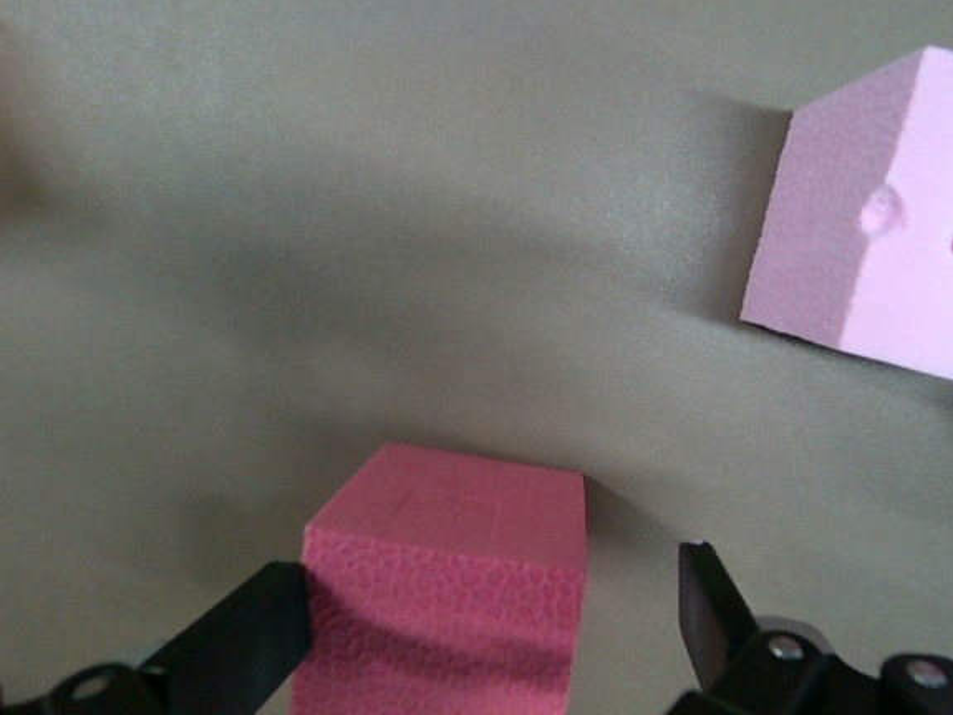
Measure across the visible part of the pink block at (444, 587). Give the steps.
Physical size ≈ 5.6 cm
Opposite edges: (308, 576), (580, 598)
Size in the image = sqrt((580 - 308)^2 + (598 - 576)^2) = 273 px
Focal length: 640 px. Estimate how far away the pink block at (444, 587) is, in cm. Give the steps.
Distance from the camera = focal length * physical size / size in the image = 640 * 5.6 / 273 = 13.1 cm
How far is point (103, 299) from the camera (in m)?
0.188
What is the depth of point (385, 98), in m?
0.179
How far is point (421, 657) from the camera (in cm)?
13.1
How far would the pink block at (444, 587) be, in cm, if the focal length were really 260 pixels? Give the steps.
Distance from the camera = focal length * physical size / size in the image = 260 * 5.6 / 273 = 5.3 cm
